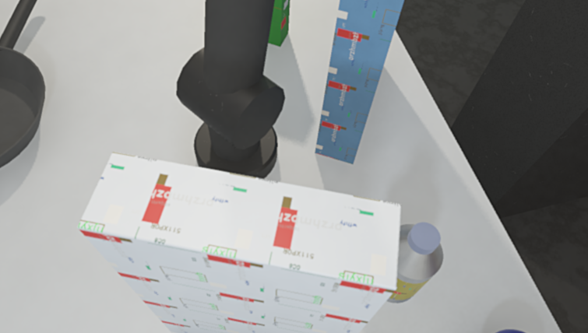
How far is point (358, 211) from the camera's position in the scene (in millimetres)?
281

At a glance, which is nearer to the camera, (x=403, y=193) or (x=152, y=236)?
(x=152, y=236)

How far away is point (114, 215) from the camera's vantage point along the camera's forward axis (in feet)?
0.889

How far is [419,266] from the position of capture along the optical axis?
467 mm

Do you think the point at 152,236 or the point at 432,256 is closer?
the point at 152,236

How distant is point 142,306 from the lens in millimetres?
539

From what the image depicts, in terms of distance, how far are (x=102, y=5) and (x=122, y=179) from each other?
0.641 meters

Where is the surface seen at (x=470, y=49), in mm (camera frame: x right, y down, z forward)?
(806, -537, 2070)

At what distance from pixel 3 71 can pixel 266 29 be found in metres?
0.489

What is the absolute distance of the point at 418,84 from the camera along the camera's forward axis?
74.3 centimetres

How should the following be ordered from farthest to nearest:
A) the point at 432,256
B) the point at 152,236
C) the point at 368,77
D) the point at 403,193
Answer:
1. the point at 403,193
2. the point at 368,77
3. the point at 432,256
4. the point at 152,236

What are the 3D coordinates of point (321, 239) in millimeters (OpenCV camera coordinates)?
(16, 43, 270)

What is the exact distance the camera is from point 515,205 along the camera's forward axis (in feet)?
5.067

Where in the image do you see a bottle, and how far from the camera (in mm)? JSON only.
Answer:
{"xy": [416, 259], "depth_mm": 464}

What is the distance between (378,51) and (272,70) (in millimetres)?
304

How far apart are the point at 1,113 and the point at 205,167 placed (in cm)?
33.2

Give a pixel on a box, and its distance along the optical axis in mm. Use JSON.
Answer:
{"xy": [244, 253], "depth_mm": 263}

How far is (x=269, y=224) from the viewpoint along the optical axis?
0.896 feet

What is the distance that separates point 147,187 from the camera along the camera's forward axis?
11.10 inches
